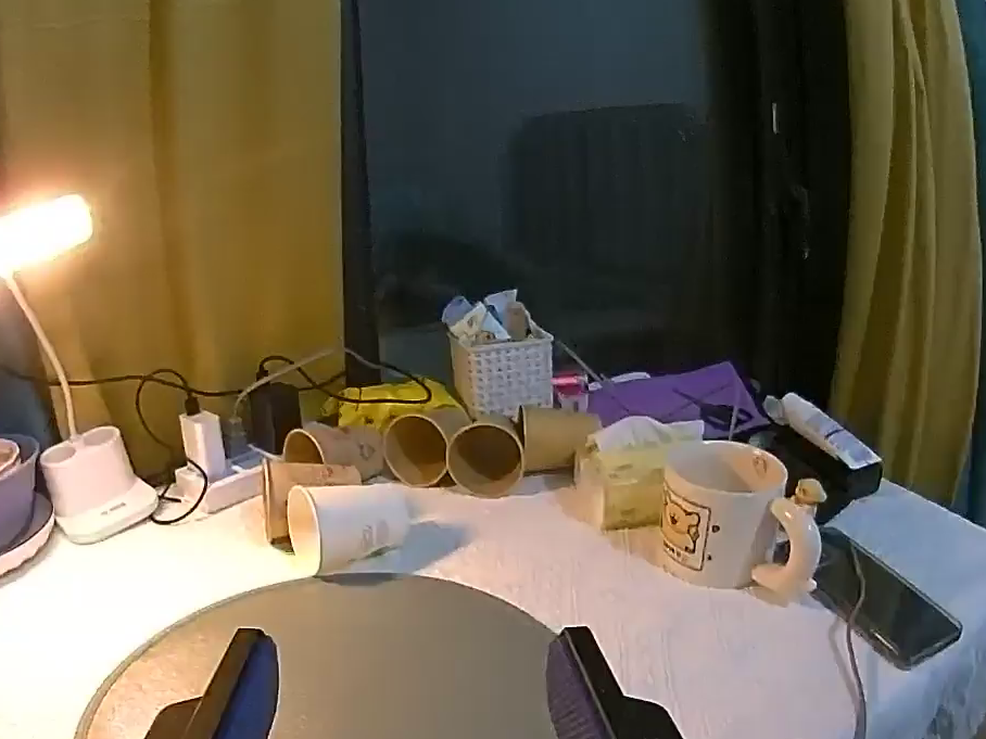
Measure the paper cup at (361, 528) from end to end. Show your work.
True span: about 9.7 cm
Edge pixels: (289, 530), (407, 528)
Apparent span = sqrt((407 - 289)^2 + (530 - 528)^2) = 118 px
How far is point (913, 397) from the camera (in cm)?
92.3
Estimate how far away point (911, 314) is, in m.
0.89
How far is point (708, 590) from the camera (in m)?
0.46
